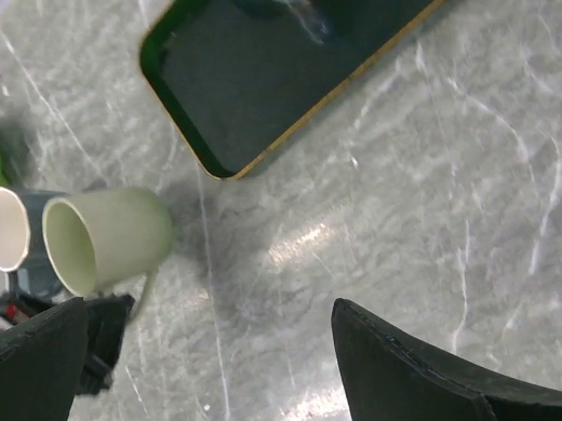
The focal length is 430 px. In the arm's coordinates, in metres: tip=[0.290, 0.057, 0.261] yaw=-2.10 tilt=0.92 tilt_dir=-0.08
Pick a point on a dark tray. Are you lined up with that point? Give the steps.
Dark tray: pixel (281, 76)
Going straight down, the gripper lands at: (365, 259)
Error right in the picture ~ -0.075 m
Error up in the picture ~ 0.164 m
Picture right, in the arm's axes = (cos(yaw), sin(yaw)) = (cos(-2.10), sin(-2.10)) = (-0.505, -0.863)
Picture up, in the arm's axes = (-sin(yaw), cos(yaw)) = (0.863, -0.505)
Move = error right * picture right + error up * picture up = -0.075 * (-0.505, -0.863) + 0.164 * (0.863, -0.505) = (0.179, -0.018) m
Target = tip + move = (0.290, 0.057) + (0.179, -0.018) = (0.469, 0.039) m
Length of the move = sqrt(0.179**2 + (-0.018)**2) = 0.180 m
Lined up (within 0.02 m)? 0.180 >= 0.02, so no
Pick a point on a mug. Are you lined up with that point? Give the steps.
Mug: pixel (114, 235)
Going straight down, the gripper lands at: (365, 259)
Error right in the picture ~ -0.173 m
Error up in the picture ~ 0.020 m
Picture right, in the arm's axes = (cos(yaw), sin(yaw)) = (cos(-2.10), sin(-2.10)) = (-0.505, -0.863)
Picture up, in the arm's axes = (-sin(yaw), cos(yaw)) = (0.863, -0.505)
Move = error right * picture right + error up * picture up = -0.173 * (-0.505, -0.863) + 0.020 * (0.863, -0.505) = (0.105, 0.139) m
Target = tip + move = (0.290, 0.057) + (0.105, 0.139) = (0.395, 0.196) m
Length of the move = sqrt(0.105**2 + 0.139**2) = 0.174 m
Lined up (within 0.02 m)? 0.174 >= 0.02, so no
